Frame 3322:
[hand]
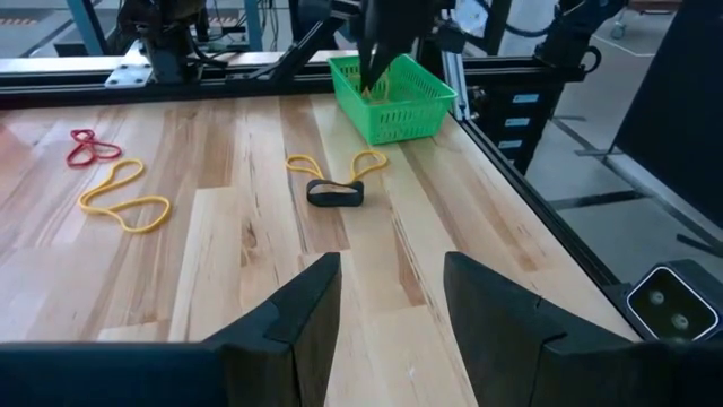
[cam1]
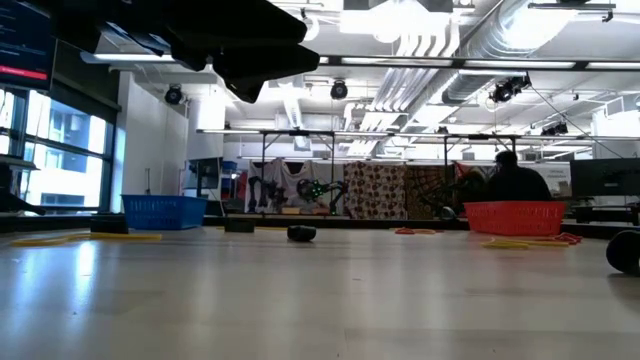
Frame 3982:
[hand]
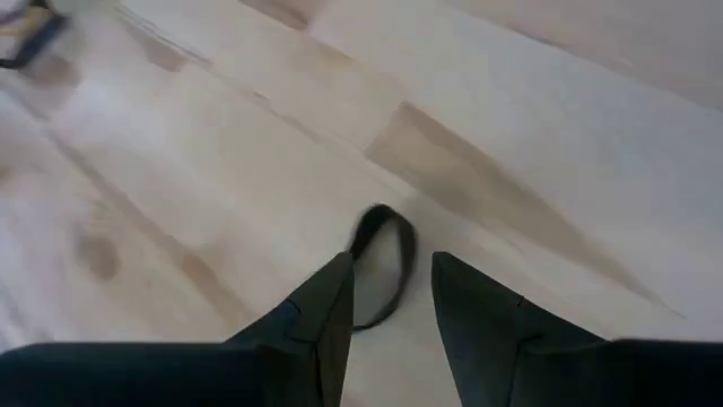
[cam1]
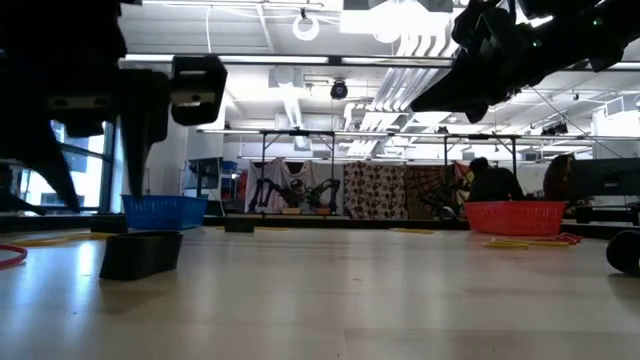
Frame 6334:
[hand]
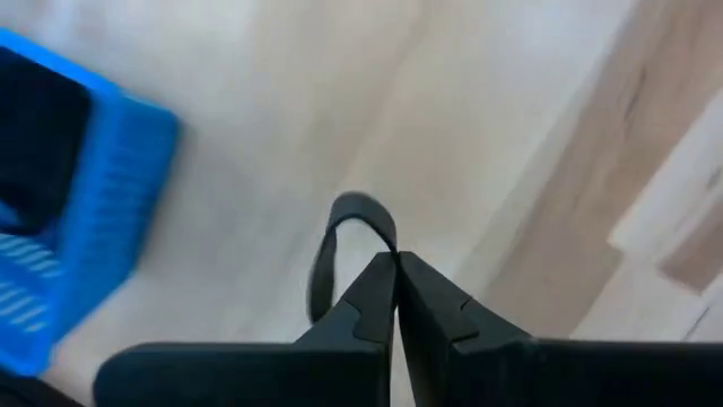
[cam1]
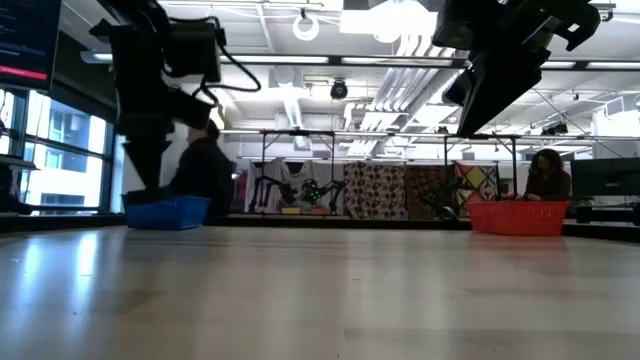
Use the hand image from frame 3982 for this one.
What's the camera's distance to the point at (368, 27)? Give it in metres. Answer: From where the picture was taken, the point at (368, 27) is about 0.179 m away.
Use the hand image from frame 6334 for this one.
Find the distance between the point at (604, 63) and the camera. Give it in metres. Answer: The camera sees the point at (604, 63) at a depth of 0.134 m.
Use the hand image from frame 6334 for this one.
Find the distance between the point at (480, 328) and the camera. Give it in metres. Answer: The point at (480, 328) appears at a camera distance of 0.063 m.
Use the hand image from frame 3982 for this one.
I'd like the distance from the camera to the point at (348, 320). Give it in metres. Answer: The camera depth at the point at (348, 320) is 0.088 m.
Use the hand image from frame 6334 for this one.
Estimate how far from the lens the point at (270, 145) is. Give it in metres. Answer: The picture puts the point at (270, 145) at a depth of 0.159 m.
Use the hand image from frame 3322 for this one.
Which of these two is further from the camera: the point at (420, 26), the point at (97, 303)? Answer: Ranking the point at (420, 26) and the point at (97, 303) by depth, the farther comes out as the point at (420, 26).
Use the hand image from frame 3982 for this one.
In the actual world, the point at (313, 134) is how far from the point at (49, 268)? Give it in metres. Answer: Measured in 3D, the distance from the point at (313, 134) to the point at (49, 268) is 0.163 m.
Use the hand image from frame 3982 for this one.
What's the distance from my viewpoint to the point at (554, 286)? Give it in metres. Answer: The distance from the camera to the point at (554, 286) comes out to 0.130 m.
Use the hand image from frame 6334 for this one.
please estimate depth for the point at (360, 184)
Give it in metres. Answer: The camera is separated from the point at (360, 184) by 0.157 m.
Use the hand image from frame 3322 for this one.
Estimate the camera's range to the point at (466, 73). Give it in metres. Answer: The point at (466, 73) has a depth from the camera of 0.563 m.
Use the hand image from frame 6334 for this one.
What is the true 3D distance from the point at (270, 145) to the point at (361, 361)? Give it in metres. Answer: The direct distance between the point at (270, 145) and the point at (361, 361) works out to 0.137 m.
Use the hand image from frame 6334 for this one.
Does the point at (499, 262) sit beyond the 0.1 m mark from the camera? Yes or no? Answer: Yes.
